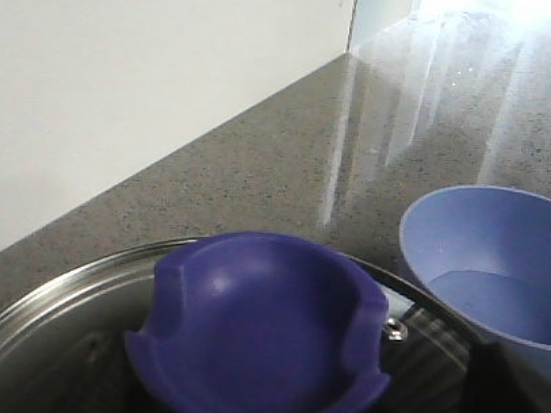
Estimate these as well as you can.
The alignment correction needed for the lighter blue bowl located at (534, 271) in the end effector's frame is 165 mm to the right and 137 mm down.
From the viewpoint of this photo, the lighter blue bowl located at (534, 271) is 456 mm away.
